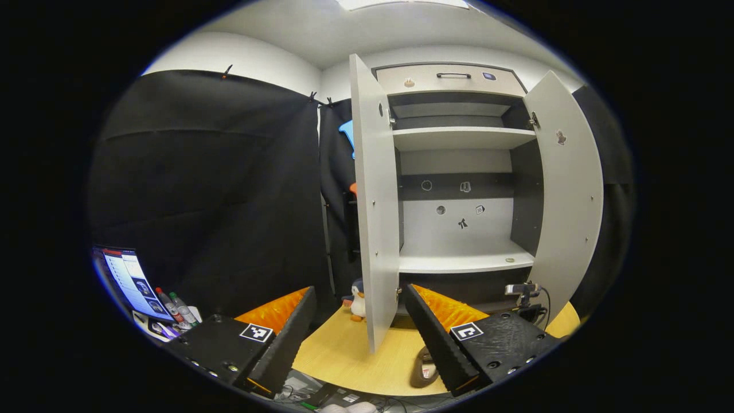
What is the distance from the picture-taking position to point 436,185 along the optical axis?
716 millimetres

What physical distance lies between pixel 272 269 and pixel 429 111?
113.7 cm

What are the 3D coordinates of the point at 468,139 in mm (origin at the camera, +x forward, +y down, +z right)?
(496, -260, 340)

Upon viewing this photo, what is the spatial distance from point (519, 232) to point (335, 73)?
250.9 cm

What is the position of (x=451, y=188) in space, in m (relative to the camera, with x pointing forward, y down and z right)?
(0.697, -0.097, 0.353)

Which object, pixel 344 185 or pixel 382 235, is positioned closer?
pixel 382 235

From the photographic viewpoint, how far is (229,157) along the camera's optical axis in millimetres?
641

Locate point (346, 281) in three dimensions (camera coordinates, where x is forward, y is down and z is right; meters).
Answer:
(1.256, 0.614, -0.142)

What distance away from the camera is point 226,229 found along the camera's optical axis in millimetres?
648

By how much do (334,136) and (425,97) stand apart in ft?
2.640

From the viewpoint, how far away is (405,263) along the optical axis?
542 millimetres

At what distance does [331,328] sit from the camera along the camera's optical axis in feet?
1.936

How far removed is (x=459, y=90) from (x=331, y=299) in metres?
1.564

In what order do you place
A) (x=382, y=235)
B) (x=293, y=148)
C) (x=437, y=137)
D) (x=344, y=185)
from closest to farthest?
(x=382, y=235) → (x=437, y=137) → (x=293, y=148) → (x=344, y=185)

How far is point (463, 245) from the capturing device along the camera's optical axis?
65.5cm

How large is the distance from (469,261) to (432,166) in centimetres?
45.1

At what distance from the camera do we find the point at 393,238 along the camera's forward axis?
0.422 meters

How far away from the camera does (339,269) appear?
4.128ft

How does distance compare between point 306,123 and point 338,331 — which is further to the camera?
point 306,123

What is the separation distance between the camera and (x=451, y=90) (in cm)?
41.3

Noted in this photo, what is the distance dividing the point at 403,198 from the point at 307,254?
712 millimetres

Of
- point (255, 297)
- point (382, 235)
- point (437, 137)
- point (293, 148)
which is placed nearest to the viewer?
point (382, 235)
